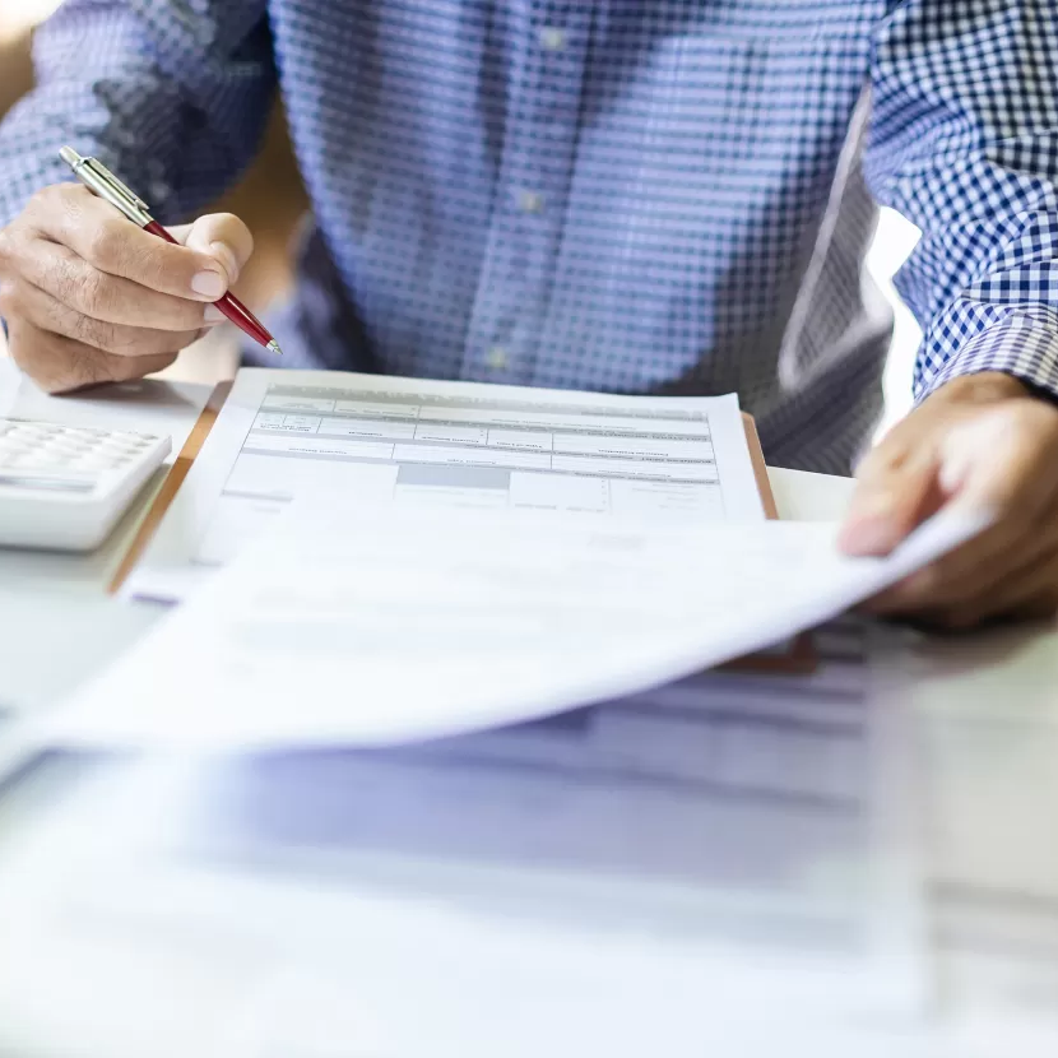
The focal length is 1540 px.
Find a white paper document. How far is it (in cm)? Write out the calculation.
Location: (465, 626)
Edge pixels: (50, 715), (975, 532)
Size in pixels = √((975 − 50)² + (715 − 532)²) = 943 px
True size ≈ 26.8 cm
Depth = focal length × true size / size in pixels = 1540 × 26.8 / 943 = 43.8 cm
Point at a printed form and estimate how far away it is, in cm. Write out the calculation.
Location: (442, 462)
Edge pixels: (188, 477), (743, 441)
Size in pixels = √((743 − 188)² + (477 − 441)²) = 556 px
True size ≈ 22.0 cm
Depth = focal length × true size / size in pixels = 1540 × 22.0 / 556 = 60.9 cm
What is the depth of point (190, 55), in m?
0.882
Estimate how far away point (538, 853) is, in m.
0.401
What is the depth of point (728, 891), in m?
0.390
